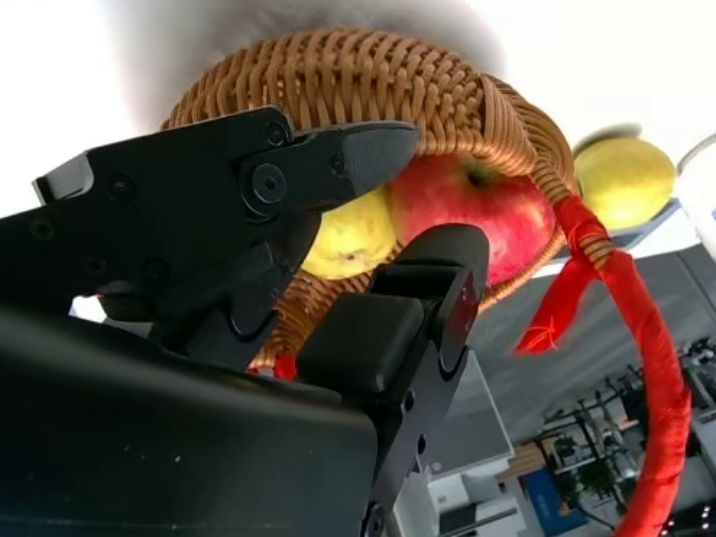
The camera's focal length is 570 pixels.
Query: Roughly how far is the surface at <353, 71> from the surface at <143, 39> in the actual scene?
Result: 0.084 m
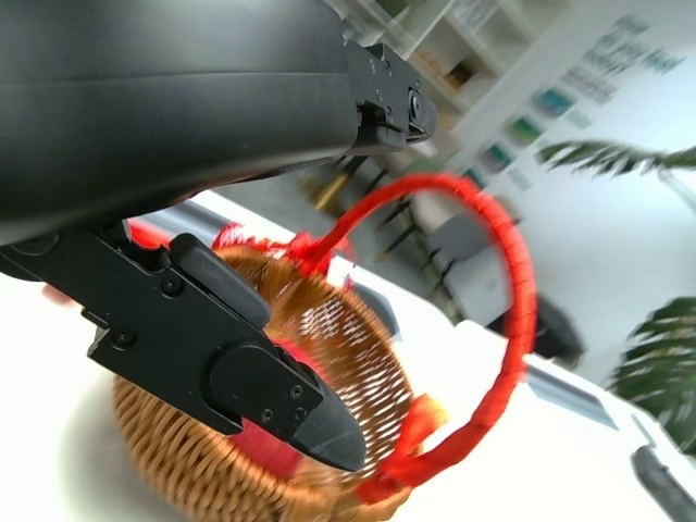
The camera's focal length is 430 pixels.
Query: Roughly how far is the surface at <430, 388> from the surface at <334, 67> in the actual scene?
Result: 0.457 m
